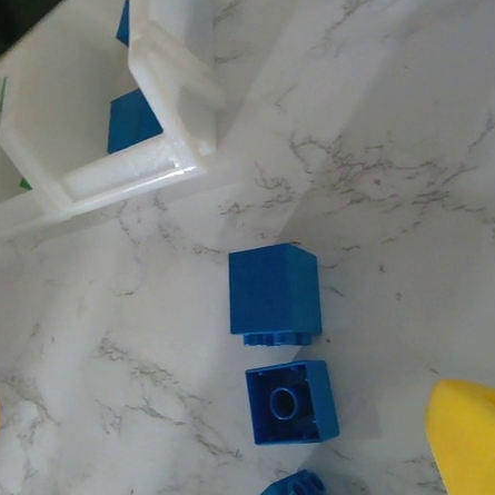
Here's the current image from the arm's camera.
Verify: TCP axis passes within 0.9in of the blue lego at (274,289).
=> Nope.
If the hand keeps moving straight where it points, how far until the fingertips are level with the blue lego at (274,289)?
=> Approx. 9.3cm.
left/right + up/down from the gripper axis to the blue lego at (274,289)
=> Right by 2.7cm; down by 3.1cm.
